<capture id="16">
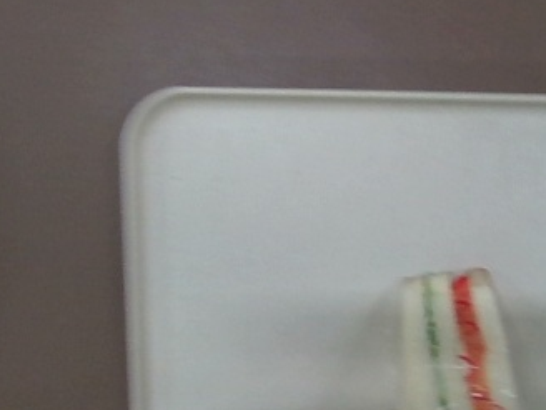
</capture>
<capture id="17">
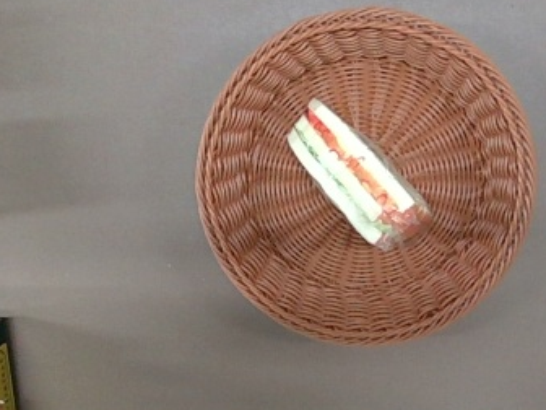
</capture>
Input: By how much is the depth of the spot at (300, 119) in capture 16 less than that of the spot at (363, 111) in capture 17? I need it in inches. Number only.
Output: 8.3
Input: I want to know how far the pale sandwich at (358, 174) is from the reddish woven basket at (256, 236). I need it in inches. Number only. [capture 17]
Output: 5.7
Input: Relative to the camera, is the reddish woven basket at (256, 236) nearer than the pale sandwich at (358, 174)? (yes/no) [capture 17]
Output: No
